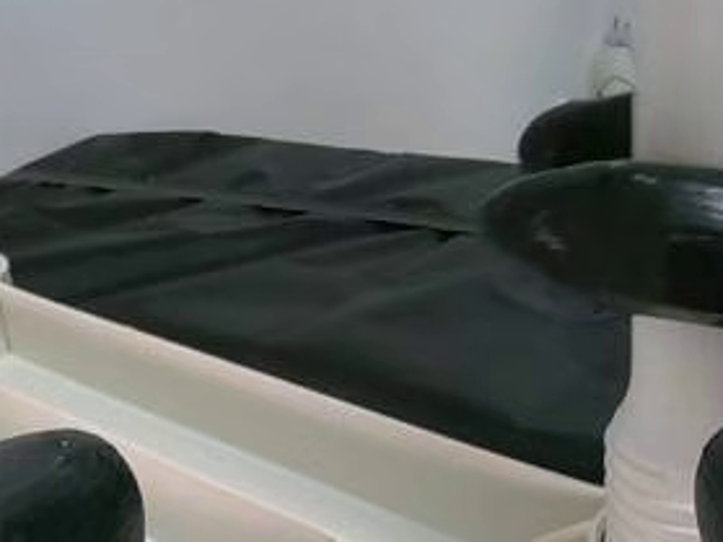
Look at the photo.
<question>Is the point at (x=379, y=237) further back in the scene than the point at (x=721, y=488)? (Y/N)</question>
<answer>Y</answer>
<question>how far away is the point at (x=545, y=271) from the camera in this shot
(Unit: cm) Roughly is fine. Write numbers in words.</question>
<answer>twenty centimetres</answer>
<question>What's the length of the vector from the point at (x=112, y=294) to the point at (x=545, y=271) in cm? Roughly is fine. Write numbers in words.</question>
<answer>thirty-five centimetres</answer>
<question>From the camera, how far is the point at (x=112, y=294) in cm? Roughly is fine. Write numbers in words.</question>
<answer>fifty-one centimetres</answer>
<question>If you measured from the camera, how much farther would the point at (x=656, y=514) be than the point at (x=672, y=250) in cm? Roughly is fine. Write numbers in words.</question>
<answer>five centimetres</answer>
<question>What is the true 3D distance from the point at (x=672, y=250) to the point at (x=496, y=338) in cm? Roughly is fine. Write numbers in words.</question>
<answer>twenty-four centimetres</answer>
